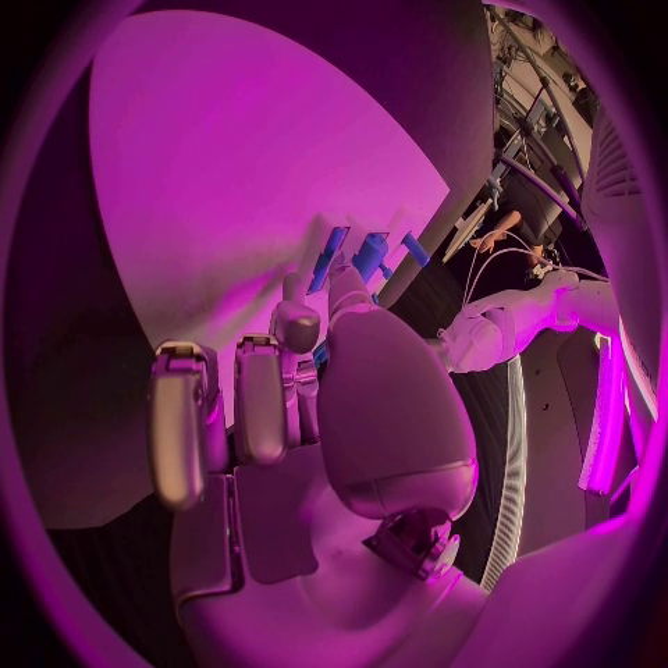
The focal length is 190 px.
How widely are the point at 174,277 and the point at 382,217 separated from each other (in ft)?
0.576

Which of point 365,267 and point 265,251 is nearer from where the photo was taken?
point 265,251

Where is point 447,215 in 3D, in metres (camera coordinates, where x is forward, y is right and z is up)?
(0.361, 0.286, 0.227)

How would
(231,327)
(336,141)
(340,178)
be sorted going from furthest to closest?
(231,327) > (340,178) > (336,141)

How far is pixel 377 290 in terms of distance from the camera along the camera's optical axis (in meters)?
0.352

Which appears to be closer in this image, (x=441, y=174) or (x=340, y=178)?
(x=340, y=178)

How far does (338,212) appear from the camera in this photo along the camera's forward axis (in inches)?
4.90

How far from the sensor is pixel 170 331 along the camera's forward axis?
0.282 ft

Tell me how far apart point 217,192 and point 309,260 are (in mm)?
83

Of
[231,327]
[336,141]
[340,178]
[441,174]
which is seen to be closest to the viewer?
[336,141]

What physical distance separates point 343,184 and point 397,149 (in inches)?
2.16

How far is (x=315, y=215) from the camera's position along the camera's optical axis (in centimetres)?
11.2

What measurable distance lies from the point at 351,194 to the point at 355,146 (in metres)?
0.031

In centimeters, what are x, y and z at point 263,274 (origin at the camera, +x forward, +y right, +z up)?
(11.8, -4.3, 3.1)

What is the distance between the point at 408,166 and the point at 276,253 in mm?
134

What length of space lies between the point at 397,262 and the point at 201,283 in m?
0.303

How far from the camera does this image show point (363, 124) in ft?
0.263

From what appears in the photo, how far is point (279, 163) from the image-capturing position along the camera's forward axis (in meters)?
0.071

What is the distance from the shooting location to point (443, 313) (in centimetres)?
157.2

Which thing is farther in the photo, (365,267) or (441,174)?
(441,174)

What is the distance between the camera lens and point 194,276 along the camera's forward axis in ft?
0.258

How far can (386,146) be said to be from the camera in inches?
4.04

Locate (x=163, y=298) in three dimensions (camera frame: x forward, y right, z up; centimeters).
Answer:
(7.1, -8.2, 1.4)
